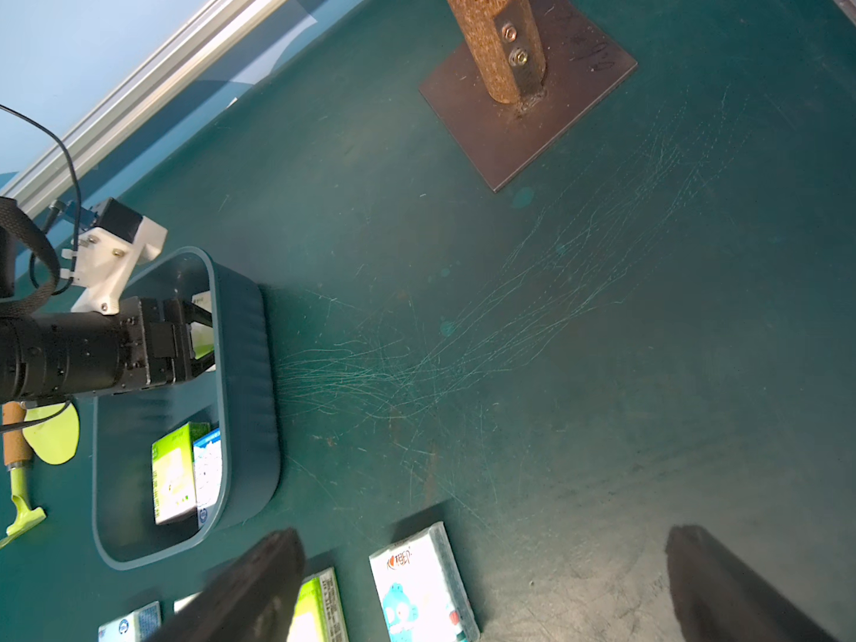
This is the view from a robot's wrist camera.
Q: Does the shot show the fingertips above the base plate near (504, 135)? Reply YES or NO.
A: NO.
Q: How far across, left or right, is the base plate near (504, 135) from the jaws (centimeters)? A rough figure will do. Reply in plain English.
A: To line the gripper up with the base plate near (504, 135), it needs to move 2 centimeters to the right.
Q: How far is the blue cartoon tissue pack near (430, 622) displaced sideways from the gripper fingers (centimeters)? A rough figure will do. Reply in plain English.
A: Lining my fingers up with the blue cartoon tissue pack near (430, 622) takes a sideways move of 3 centimeters to the left.
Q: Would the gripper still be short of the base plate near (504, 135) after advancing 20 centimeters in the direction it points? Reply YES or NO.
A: YES
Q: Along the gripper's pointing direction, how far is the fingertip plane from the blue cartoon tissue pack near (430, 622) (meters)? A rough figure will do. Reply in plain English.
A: Looking down the gripper's axis, the fingertips are behind the blue cartoon tissue pack near (430, 622) by 0.09 meters.
